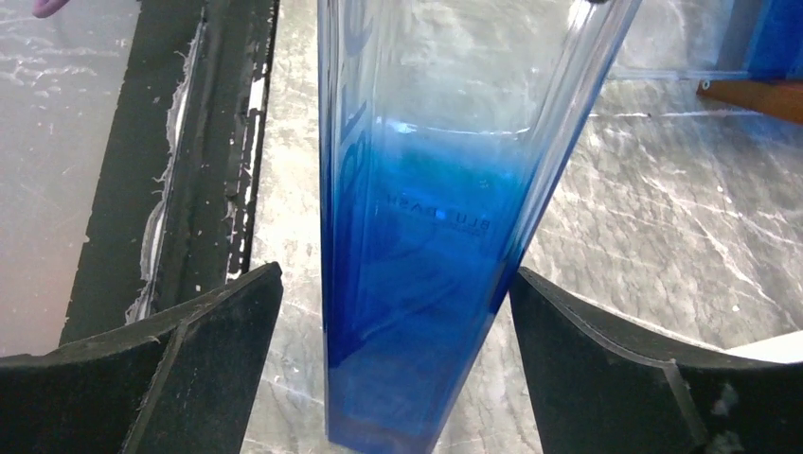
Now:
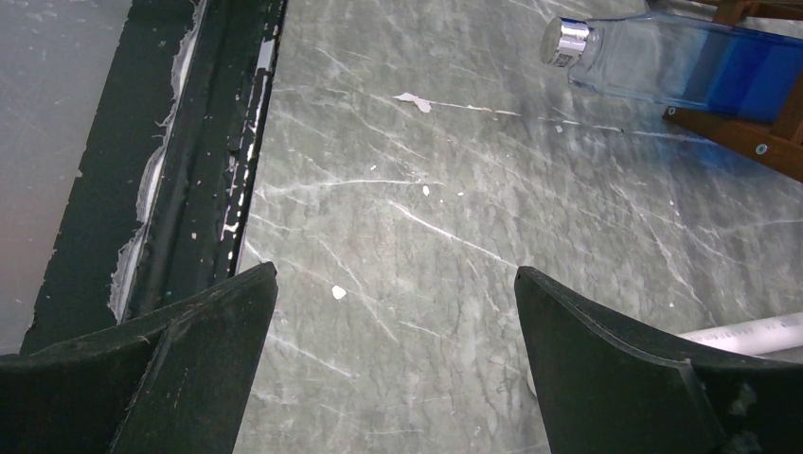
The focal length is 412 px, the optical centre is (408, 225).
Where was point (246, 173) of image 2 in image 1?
[245, 217]
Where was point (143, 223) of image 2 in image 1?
[148, 281]
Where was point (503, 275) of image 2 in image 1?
hidden
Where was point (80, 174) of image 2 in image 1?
[87, 239]
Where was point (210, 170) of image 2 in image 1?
[210, 219]
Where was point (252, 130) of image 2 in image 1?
[248, 172]
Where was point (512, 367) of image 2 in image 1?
hidden
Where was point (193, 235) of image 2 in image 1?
[197, 288]
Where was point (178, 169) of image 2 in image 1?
[179, 222]
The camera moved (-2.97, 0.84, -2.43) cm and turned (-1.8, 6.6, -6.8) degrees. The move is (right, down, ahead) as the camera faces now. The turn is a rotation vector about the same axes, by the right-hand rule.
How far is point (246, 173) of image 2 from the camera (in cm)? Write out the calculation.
In image 1: (245, 217)
Lens distortion: small
With the camera's turn undone = (245, 217) rotated by (1.8, -6.6, 6.8) degrees = (190, 180)
Parallax in x = 190 - 246 = -56 px
Pixels from centre = 190 - 408 = -218 px
Depth = (focal length * move right - pixels from centre * move ahead) / parallax = (412 * (-2.97) - (-218) * (-2.43)) / (-56) = (-1223.64 - 529.74) / (-56) = -1753.38 / (-56) = 31.3 cm
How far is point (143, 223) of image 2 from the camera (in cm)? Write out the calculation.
In image 1: (148, 281)
Lens distortion: small
With the camera's turn undone = (148, 281) rotated by (1.8, -6.6, 6.8) degrees = (72, 235)
Parallax in x = 72 - 143 = -71 px
Pixels from centre = 72 - 408 = -336 px
Depth = (focal length * move right - pixels from centre * move ahead) / parallax = (412 * (-2.97) - (-336) * (-2.43)) / (-71) = (-1223.64 - 816.48) / (-71) = -2040.12 / (-71) = 28.7 cm
